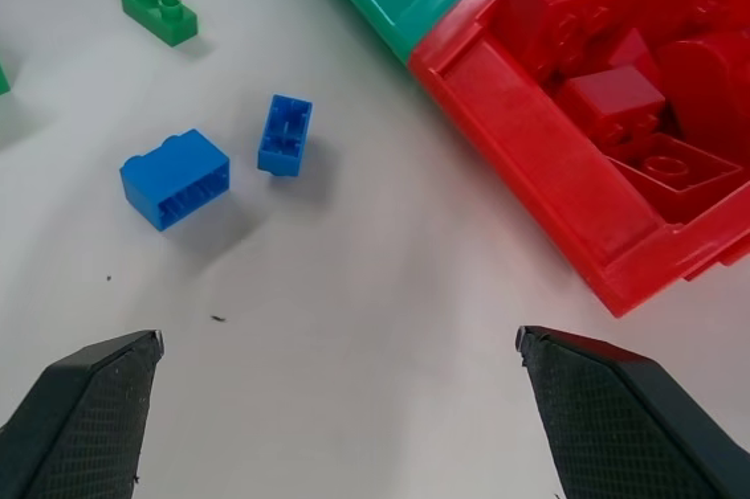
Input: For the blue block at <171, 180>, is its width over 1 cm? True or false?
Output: true
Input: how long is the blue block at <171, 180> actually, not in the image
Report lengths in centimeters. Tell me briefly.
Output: The overall length of the blue block at <171, 180> works out to 4 cm.
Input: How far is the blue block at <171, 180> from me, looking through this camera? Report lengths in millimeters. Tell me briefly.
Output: From the viewpoint of this photo, the blue block at <171, 180> is 177 mm away.
